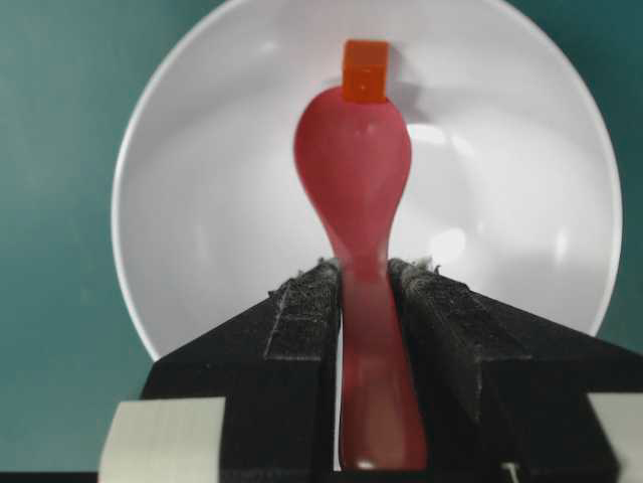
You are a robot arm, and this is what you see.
How long would a straight line from pixel column 409, row 199 to pixel column 511, row 321 be (centimetres)?
Looks like 15.4cm.
Where in the image can you see the bowl?
column 202, row 253
please estimate depth for pixel column 631, row 151
(Unit: centimetres)
Depth: 25.4cm.
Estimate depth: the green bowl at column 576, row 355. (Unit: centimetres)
I can't find the green bowl in this picture.
